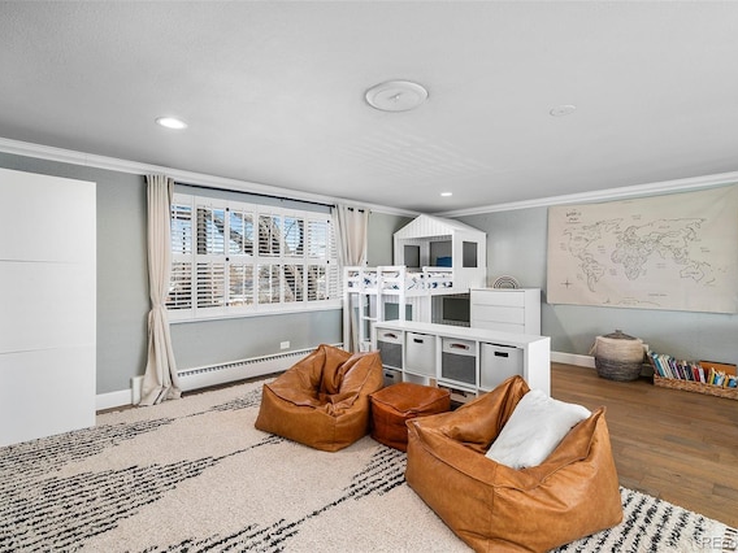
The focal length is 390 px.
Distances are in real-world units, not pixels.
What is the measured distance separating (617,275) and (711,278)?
2.87 feet

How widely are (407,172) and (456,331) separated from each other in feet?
5.88

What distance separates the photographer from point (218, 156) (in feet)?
11.4

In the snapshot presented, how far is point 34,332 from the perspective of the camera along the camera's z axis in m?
2.97

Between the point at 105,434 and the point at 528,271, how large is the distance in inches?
209

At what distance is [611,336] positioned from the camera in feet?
15.5

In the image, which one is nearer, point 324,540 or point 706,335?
point 324,540

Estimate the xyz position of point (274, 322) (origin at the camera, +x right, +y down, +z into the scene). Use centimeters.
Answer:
(-116, 57, 482)

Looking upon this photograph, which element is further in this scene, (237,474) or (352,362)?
(352,362)

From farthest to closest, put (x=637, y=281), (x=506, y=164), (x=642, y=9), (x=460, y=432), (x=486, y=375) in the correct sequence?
(x=637, y=281)
(x=506, y=164)
(x=486, y=375)
(x=460, y=432)
(x=642, y=9)

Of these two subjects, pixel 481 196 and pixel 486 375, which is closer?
pixel 486 375

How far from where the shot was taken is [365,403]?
9.30ft

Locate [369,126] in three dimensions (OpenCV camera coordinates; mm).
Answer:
(6, -1054, 2748)

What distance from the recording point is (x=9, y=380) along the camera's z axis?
288cm

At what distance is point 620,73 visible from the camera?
2004mm

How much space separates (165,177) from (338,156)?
5.90 feet

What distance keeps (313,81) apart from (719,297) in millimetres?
4741

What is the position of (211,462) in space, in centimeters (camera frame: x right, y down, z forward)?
(-103, 121, 255)

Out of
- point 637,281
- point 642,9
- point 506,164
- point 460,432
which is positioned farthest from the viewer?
point 637,281

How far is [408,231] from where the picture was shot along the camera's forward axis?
6.01 metres

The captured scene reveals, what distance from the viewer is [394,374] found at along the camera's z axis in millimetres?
3433

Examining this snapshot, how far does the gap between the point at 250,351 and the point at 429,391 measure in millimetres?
2530

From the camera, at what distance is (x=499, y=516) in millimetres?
1657
